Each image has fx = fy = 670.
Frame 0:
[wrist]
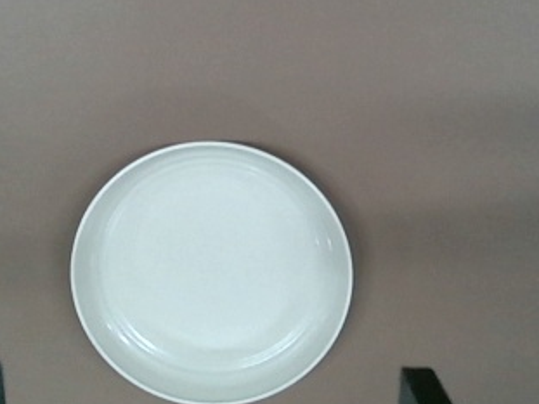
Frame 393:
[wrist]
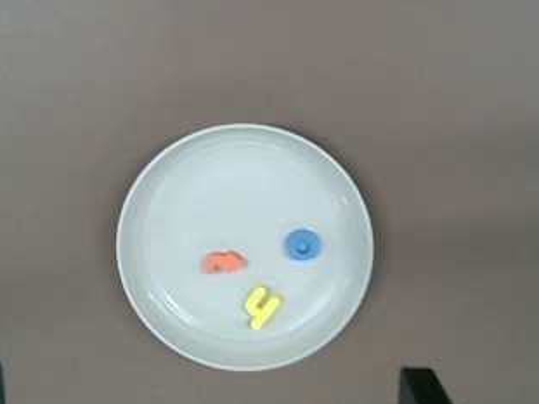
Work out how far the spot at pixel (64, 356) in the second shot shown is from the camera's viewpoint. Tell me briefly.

Roughly 57.5 centimeters.

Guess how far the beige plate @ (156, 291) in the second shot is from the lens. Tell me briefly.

Close to 54.8 centimeters.

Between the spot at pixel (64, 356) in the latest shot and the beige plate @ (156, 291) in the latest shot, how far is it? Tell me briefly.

~10.3 centimeters

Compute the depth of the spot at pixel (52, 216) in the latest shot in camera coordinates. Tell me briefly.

Roughly 54.5 centimeters from the viewpoint.

